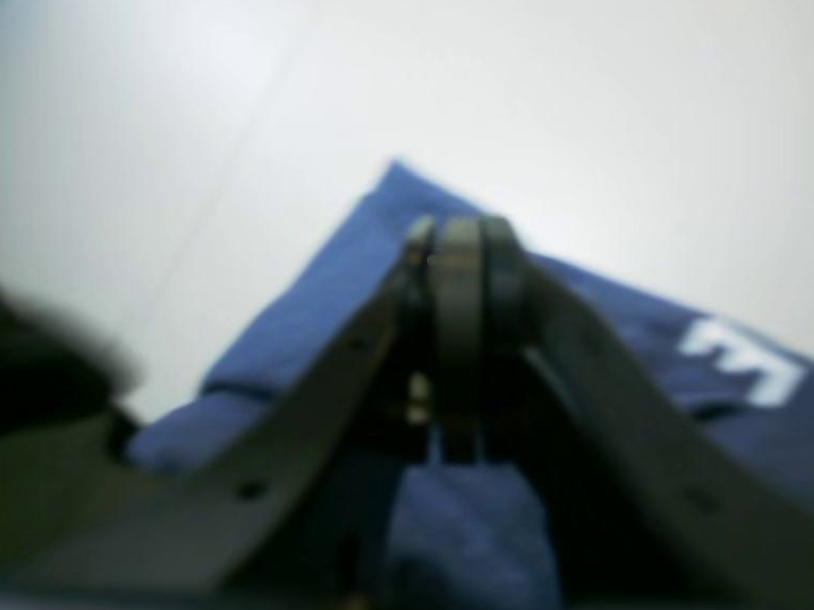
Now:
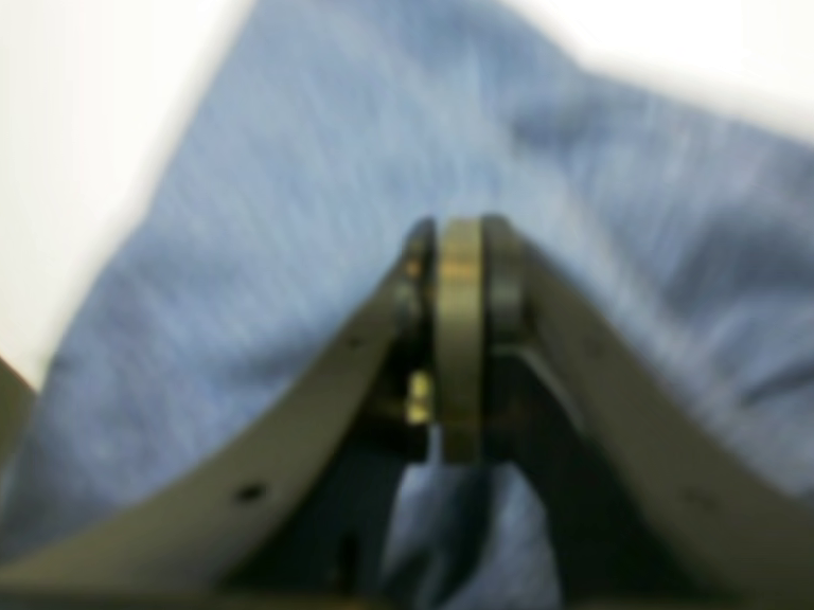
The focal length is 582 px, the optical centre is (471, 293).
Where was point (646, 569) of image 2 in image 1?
on the gripper
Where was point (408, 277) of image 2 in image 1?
on the gripper
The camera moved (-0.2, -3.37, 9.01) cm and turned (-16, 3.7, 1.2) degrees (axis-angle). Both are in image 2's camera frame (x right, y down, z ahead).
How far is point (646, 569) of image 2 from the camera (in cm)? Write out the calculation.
Same point in image 1: it moves with the camera, so can't triangulate
Depth by eye ≈ 5.8 cm
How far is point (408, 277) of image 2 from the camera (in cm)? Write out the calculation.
Same point in image 1: it moves with the camera, so can't triangulate
Depth by eye ≈ 9.8 cm
